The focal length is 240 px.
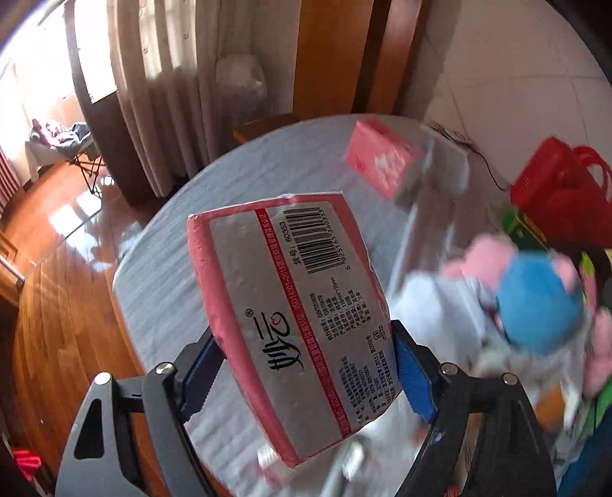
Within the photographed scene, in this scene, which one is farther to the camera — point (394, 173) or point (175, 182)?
point (175, 182)

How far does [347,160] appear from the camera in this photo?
1.193 feet

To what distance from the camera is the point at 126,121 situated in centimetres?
72.0

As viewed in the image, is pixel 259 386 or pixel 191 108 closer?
pixel 259 386

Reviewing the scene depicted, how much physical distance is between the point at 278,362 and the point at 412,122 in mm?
662

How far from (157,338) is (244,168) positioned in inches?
10.73

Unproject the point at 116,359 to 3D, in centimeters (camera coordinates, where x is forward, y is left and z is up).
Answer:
(65.5, 75.5, -42.1)

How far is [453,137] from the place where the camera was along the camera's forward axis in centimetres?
47.9

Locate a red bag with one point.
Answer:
[562,191]

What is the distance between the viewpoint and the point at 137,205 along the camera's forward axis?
1054mm

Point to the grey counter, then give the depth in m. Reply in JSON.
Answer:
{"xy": [161, 291], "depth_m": 0.233}

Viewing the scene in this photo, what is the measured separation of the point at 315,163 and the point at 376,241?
0.553 ft

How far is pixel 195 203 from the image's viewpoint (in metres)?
0.30

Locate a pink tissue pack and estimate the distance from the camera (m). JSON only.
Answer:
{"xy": [295, 317], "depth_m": 0.074}

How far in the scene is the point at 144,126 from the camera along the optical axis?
78.6cm

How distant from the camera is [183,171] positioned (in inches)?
42.41

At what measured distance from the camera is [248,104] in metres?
0.90

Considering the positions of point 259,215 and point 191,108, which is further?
point 191,108

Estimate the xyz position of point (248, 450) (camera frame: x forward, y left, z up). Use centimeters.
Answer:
(15.9, 5.1, -18.0)

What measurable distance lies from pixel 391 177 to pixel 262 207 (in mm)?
287
